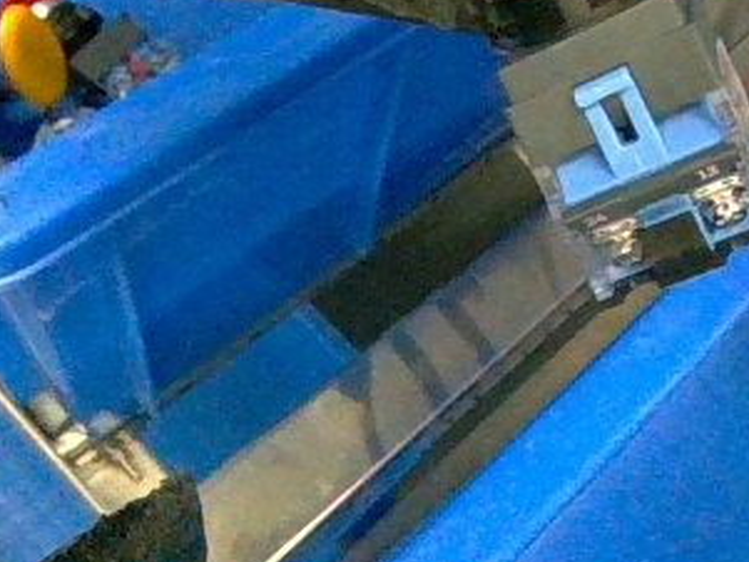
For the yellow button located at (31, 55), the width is 2.3 centimeters.
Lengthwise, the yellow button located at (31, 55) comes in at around 3.9 centimeters.
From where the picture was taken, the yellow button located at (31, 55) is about 38.3 centimeters away.
